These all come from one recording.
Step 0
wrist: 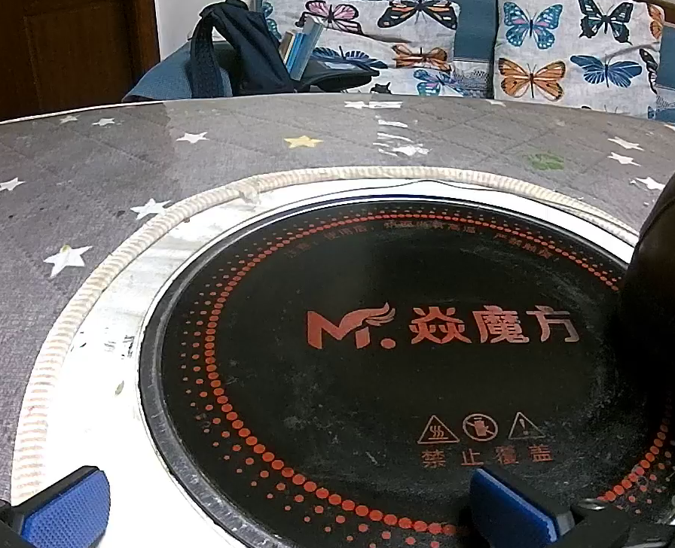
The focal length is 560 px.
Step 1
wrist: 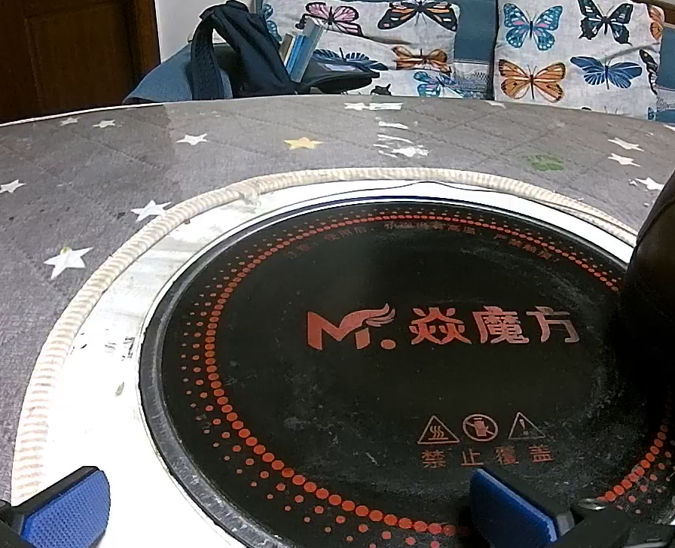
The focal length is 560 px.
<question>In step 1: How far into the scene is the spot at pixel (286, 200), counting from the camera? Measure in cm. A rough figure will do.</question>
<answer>Approximately 31 cm.</answer>
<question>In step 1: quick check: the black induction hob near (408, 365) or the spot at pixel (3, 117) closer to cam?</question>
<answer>The black induction hob near (408, 365).</answer>
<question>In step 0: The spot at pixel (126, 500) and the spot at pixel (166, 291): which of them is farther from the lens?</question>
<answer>The spot at pixel (166, 291).</answer>
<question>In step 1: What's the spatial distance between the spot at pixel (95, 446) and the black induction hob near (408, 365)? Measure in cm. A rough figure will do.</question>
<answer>Approximately 11 cm.</answer>
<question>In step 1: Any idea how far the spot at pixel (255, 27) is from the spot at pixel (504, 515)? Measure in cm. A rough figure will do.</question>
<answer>Approximately 115 cm.</answer>
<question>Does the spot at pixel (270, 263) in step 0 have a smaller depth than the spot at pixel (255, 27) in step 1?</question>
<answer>Yep.</answer>
